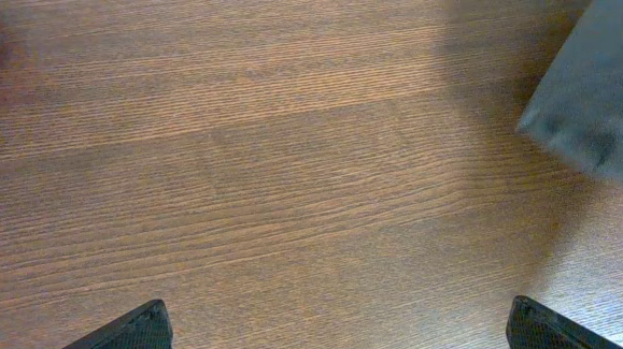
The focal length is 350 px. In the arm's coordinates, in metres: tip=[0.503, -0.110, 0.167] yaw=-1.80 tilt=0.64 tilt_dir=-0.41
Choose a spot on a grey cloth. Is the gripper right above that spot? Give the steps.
Grey cloth: at (605, 112)
Where the gripper would land: (310, 277)
Offset right in the picture: about 0.185 m
Offset up in the picture: about 0.110 m
Picture right, in the arm's axes = (cos(yaw), sin(yaw)) = (cos(-1.80), sin(-1.80)) = (-0.227, -0.974)
Picture up, in the arm's axes = (-sin(yaw), cos(yaw)) = (0.974, -0.227)
Move = offset right * picture right + offset up * picture up = 0.185 * (-0.227, -0.974) + 0.110 * (0.974, -0.227) = (0.065, -0.205) m
New position = tip + move = (0.503, -0.110) + (0.065, -0.205) = (0.568, -0.315) m
Length of the move = sqrt(0.065^2 + (-0.205)^2) = 0.215 m
Lined up (within 0.02 m)? 0.215 >= 0.02, so no
